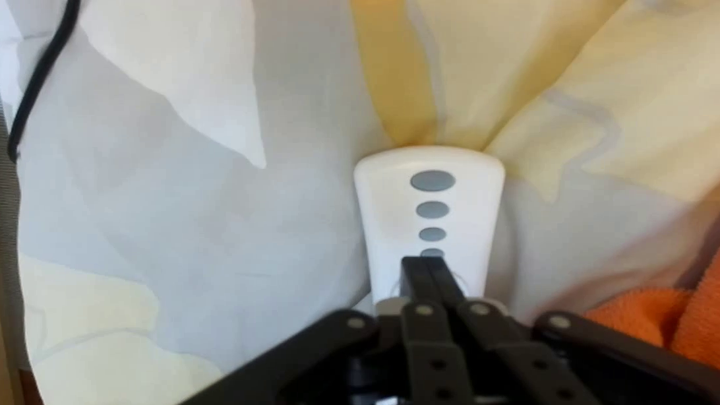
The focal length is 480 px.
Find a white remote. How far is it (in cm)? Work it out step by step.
Location: (386, 204)
Opposite edges: (364, 236), (497, 216)
Size in pixels = sqrt((497 - 364)^2 + (236 - 216)^2) = 134 px
Real size ≈ 5.3 cm
Distance = focal length * real size / size in pixels = 480 * 5.3 / 134 = 19.0 cm
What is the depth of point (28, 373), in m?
1.248
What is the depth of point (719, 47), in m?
0.165
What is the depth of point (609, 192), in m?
0.187
